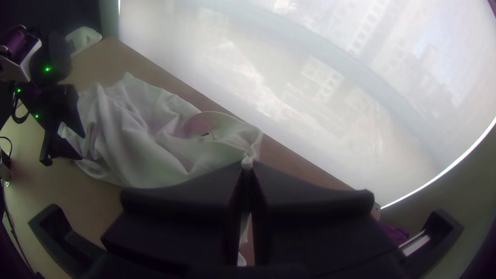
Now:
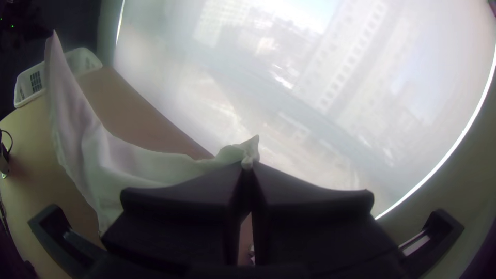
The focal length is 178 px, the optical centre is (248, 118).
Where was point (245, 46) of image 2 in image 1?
out of view
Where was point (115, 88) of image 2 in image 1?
[116, 56]
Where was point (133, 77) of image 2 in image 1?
[141, 44]
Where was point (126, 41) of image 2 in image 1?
[128, 8]
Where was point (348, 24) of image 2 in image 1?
out of view
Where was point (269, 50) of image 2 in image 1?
out of view
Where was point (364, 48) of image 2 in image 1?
out of view
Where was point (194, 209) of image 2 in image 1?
on the gripper
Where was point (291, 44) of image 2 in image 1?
out of view
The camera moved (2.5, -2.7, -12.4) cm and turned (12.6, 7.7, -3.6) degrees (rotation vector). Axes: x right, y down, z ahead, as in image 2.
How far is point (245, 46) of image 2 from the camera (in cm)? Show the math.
Match in image 1: out of view, so can't triangulate
Estimated depth ≈ 59.2 cm
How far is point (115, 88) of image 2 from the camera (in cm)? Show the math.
Match in image 1: (116, 56)
Lens distortion: too large to triangulate
Estimated depth ≈ 57.7 cm
